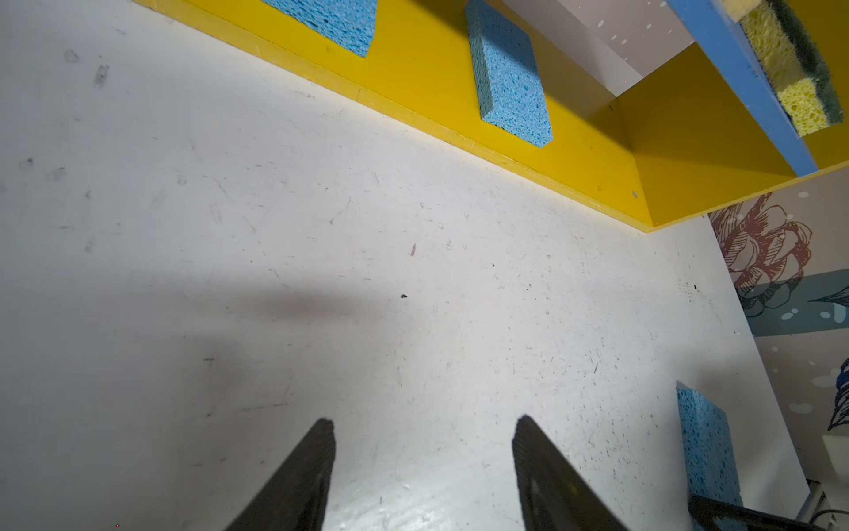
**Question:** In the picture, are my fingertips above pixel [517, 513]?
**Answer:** yes

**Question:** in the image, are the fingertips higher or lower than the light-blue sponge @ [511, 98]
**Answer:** lower

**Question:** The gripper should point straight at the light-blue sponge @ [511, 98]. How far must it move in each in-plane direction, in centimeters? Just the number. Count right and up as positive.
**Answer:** (+7.4, +8.8)

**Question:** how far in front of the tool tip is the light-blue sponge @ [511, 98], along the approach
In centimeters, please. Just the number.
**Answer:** 21.6

